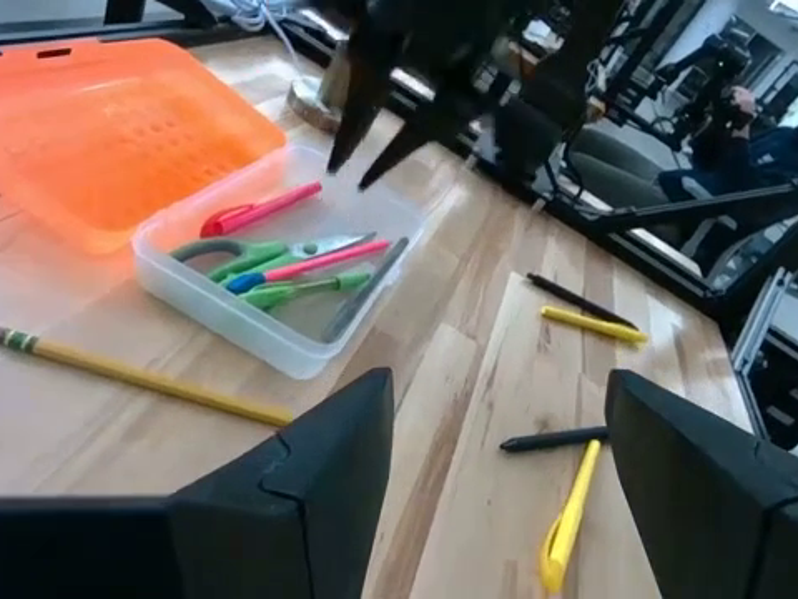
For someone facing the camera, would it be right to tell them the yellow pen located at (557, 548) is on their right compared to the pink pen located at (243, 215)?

no

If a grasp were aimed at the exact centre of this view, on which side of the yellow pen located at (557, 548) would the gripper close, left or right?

left

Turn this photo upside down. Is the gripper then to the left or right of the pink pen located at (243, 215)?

left

